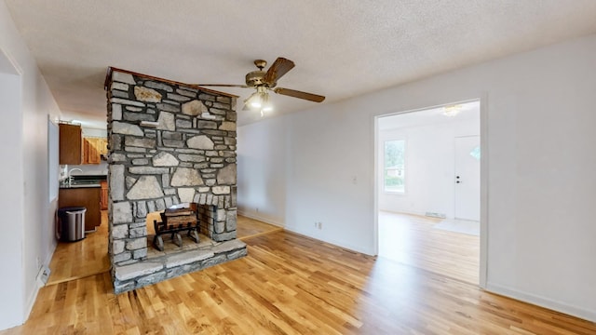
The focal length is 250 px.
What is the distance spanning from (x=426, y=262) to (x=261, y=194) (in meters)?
3.73

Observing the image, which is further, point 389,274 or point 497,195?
point 389,274

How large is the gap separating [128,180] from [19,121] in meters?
1.03

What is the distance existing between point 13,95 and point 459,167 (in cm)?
754

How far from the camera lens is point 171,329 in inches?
79.4

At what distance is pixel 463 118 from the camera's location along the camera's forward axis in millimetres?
5891

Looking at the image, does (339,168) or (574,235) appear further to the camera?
(339,168)

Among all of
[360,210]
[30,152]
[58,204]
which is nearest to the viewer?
[30,152]

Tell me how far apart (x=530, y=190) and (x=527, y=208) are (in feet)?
0.61

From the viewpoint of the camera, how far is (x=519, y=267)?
2479mm

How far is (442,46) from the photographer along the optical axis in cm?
227

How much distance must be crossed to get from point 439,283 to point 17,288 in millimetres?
4004

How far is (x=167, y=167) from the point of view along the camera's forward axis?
314 cm

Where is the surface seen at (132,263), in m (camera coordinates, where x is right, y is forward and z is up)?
(-1.90, 2.85, -1.11)

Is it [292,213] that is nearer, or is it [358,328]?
[358,328]

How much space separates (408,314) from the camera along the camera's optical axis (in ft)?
7.34

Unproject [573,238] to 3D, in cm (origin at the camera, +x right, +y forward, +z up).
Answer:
(248, 223, -64)

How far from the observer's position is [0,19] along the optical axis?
1.62m

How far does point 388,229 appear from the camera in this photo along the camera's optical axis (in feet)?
17.1

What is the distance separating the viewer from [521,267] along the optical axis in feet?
8.08

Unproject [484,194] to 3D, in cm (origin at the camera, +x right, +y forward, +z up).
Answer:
(202, 267, -30)

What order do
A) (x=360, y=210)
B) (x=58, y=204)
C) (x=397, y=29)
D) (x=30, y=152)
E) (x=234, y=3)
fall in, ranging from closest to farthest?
(x=234, y=3)
(x=397, y=29)
(x=30, y=152)
(x=360, y=210)
(x=58, y=204)

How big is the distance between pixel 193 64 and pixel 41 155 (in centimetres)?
220
